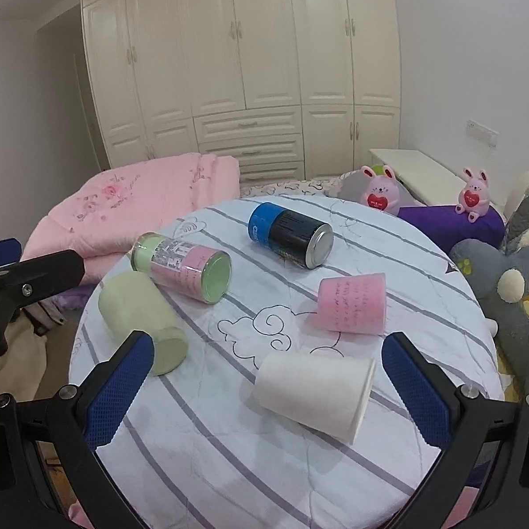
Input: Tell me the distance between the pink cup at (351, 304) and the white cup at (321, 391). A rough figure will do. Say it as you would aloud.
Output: ten centimetres
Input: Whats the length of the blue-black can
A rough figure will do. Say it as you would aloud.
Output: twelve centimetres
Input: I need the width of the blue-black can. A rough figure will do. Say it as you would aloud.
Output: six centimetres
